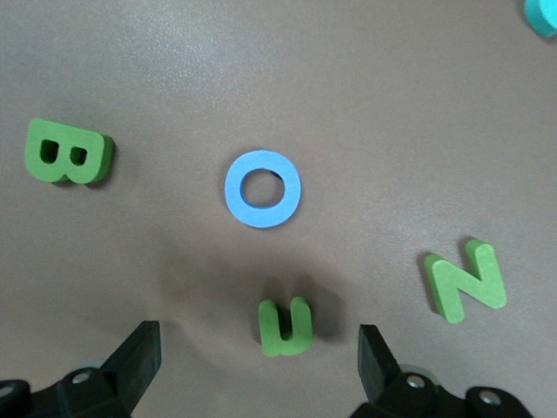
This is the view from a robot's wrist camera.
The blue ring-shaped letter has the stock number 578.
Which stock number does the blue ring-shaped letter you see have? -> The blue ring-shaped letter has the stock number 578.
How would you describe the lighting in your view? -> Soft and diffuse, with gentle shadows
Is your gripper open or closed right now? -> My gripper is open, with a wide gap between its two black fingers.
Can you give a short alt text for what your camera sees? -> Colorful toy letters scattered on a grey surface
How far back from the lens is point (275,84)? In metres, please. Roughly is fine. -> ~0.14m.
